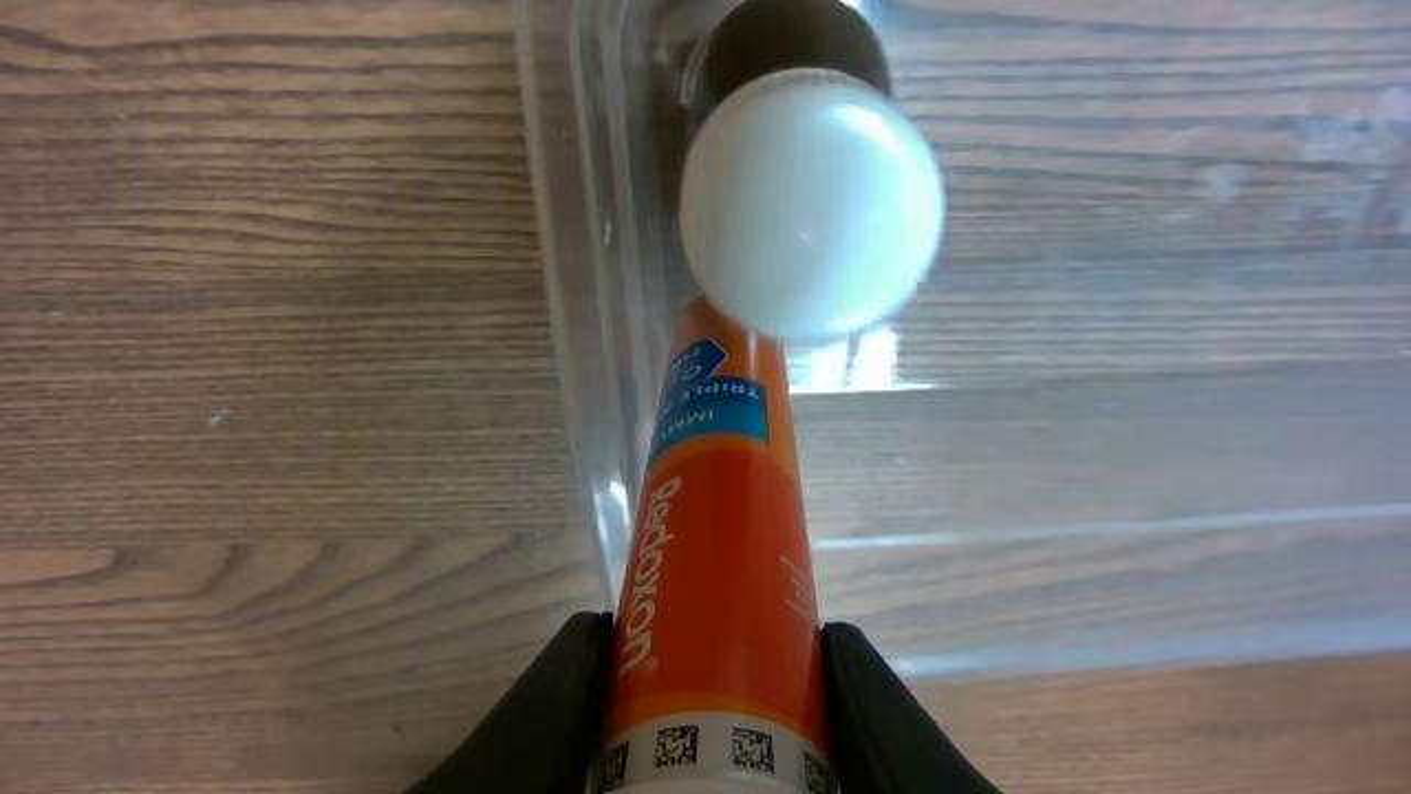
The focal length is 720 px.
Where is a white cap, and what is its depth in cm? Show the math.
Location: (810, 184)
Opposite edges: (811, 69), (811, 338)
Size in pixels = 338 - 69 = 269 px
True size ≈ 2.9 cm
Depth = focal length · true size / size in pixels = 720 · 2.9 / 269 = 7.8 cm
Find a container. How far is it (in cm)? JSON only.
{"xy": [1105, 442], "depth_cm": 22.9}
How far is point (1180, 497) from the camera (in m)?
0.240
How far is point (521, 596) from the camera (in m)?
0.250
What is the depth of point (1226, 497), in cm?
24.0
